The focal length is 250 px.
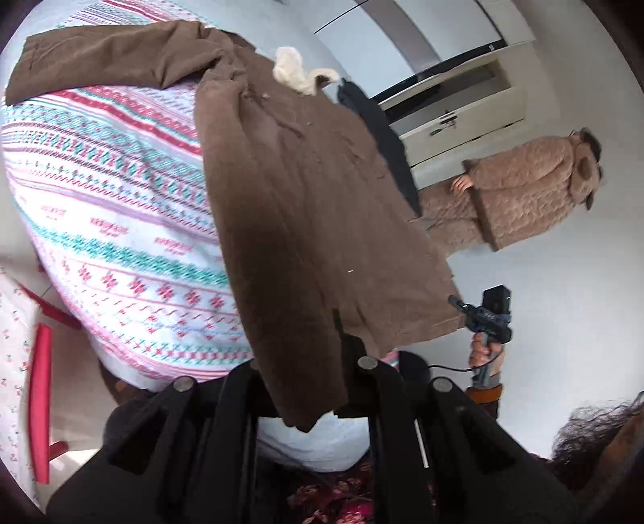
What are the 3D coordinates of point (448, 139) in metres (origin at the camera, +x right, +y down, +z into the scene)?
(1.606, -1.372, 2.361)

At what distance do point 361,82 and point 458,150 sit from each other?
4.857ft

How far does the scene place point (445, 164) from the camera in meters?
2.53

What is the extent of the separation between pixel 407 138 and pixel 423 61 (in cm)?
99.6

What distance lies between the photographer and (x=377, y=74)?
70.28 inches

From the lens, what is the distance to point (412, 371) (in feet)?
1.54

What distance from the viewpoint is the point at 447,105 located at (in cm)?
213.1

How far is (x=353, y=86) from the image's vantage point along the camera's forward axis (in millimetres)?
1006

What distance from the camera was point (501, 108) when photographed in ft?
6.02

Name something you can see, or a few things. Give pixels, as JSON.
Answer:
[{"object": "cherry-print cushion", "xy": [15, 376]}, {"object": "brown corduroy coat", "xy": [306, 194]}, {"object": "cream fur collar", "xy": [298, 73]}, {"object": "patterned bedspread", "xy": [121, 202]}]

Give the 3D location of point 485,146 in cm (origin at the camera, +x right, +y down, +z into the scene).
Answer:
(204.3, -128.9, 219.5)

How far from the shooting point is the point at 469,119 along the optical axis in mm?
2101

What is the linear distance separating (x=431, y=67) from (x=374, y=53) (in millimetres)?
549

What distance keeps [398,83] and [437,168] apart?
3.934 feet

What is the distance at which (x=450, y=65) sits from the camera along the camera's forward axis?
4.985 ft
